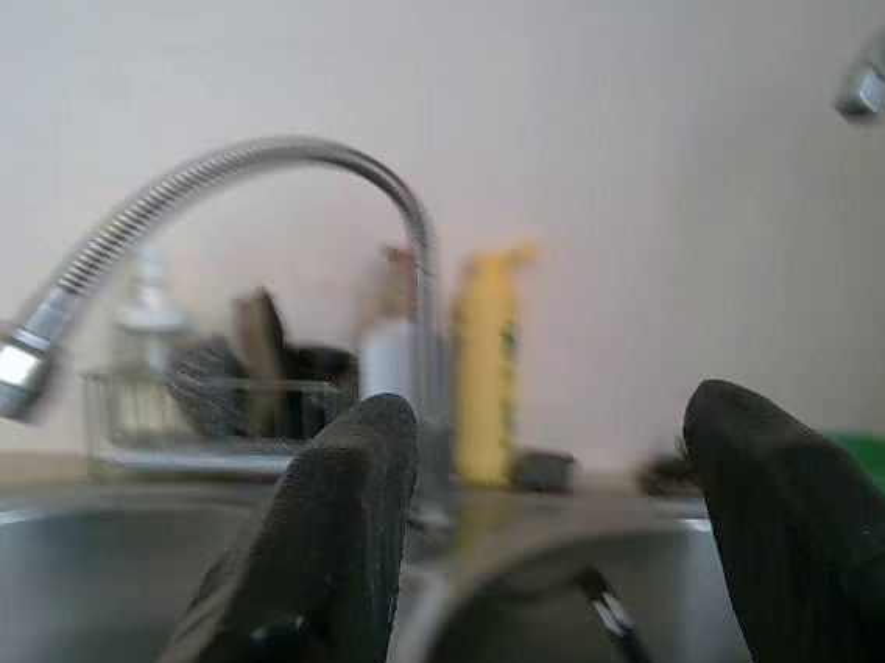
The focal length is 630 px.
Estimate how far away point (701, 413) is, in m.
0.097
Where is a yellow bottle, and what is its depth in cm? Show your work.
Location: (486, 366)
Edge pixels: (471, 483), (497, 251)
Span in the image = sqrt((497 - 471)^2 + (483 - 251)^2) = 233 px
Physical span ≈ 18.8 cm
Depth = focal length * physical span / span in the image = 630 * 18.8 / 233 = 50.8 cm
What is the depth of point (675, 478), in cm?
51.1
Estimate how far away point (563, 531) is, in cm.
44.4
